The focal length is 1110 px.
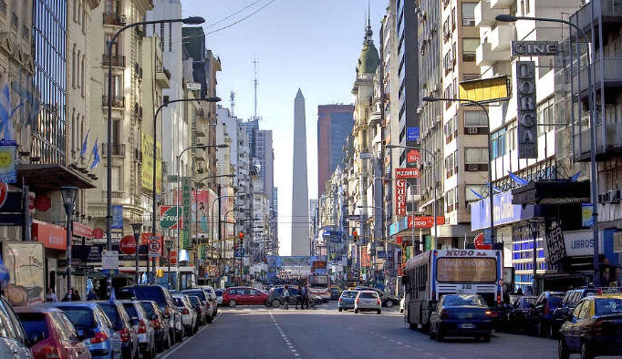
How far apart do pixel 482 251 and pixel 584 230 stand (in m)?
12.6

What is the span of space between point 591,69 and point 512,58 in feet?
61.9

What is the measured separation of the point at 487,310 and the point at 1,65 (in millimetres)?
19368

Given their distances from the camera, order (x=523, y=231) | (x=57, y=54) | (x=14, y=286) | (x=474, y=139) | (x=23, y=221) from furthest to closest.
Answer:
(x=474, y=139) → (x=523, y=231) → (x=57, y=54) → (x=23, y=221) → (x=14, y=286)

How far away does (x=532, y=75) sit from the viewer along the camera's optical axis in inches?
2200

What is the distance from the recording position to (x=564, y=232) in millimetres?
52856

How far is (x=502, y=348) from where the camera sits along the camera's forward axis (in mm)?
30711

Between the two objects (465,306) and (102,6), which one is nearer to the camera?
(465,306)

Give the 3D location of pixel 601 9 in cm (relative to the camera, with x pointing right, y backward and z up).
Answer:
(1177, -4513, 689)

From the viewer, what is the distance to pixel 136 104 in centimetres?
7749

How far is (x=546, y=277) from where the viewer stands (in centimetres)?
5123

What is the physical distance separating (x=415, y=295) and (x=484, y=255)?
5.09m

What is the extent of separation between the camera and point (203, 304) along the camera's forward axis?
51.3 metres

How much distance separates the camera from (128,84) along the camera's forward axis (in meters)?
74.7

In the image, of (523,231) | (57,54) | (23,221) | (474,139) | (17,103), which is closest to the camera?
(23,221)

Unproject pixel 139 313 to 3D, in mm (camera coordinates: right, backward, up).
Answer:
(-3990, -25843, -3122)

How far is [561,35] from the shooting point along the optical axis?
57317 millimetres

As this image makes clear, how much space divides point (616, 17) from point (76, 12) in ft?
89.0

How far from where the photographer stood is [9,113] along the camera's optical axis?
118 feet

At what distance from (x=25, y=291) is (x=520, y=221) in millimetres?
36228

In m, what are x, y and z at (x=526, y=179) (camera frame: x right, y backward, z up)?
(11.75, -60.70, 0.02)

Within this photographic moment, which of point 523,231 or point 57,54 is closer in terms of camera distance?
point 57,54

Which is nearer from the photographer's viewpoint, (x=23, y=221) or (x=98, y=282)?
(x=23, y=221)
